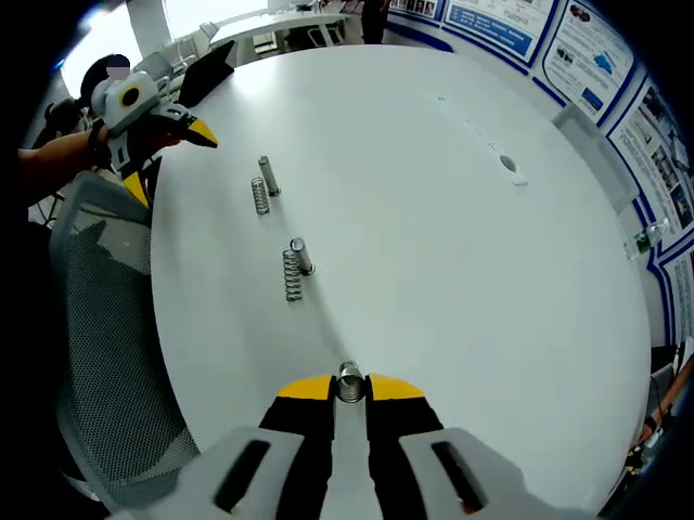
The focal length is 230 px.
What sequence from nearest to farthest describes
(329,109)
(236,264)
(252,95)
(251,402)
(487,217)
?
(251,402) → (236,264) → (487,217) → (329,109) → (252,95)

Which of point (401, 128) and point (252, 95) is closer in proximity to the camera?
point (401, 128)

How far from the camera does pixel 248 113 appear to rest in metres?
0.325

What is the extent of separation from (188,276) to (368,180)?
0.811 ft

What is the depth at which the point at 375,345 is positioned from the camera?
8.04 inches

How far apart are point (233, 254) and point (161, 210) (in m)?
0.173

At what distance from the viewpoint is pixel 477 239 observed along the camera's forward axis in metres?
0.249

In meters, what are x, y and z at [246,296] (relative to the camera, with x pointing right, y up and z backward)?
(-0.106, -0.029, -0.214)

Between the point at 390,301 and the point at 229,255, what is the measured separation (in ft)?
0.591

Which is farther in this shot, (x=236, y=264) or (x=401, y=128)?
(x=401, y=128)

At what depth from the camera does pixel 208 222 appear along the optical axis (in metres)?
0.241

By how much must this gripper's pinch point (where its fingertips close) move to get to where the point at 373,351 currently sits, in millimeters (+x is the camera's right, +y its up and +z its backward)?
(17, -16, -77)

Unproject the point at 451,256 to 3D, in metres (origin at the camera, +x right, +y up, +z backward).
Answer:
(0.113, 0.013, -0.239)

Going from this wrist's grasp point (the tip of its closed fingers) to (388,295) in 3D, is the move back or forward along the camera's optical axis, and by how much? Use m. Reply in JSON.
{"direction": "forward", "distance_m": 0.096}

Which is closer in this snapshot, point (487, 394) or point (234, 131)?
point (487, 394)

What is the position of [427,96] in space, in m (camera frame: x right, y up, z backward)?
(0.164, 0.367, -0.369)

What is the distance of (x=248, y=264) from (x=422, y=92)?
19.23 inches

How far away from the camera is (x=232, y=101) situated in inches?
13.75

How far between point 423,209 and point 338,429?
0.255 m

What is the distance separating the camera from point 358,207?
25.4 centimetres

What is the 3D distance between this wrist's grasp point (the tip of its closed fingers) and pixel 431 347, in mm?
110

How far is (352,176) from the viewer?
27.1 centimetres

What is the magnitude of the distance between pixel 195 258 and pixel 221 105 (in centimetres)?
37.8

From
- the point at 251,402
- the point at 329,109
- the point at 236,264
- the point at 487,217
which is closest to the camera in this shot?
the point at 251,402

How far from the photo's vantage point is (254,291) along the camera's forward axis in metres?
0.216

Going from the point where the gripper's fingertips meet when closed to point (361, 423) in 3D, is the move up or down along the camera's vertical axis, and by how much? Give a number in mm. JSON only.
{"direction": "down", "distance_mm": 83}

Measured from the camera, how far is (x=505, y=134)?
350 millimetres
